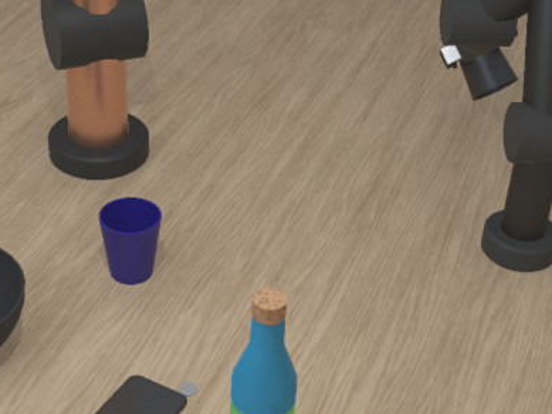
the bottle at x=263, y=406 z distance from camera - 101 centimeters
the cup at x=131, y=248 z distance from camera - 130 centimeters
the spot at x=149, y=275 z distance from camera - 135 centimeters
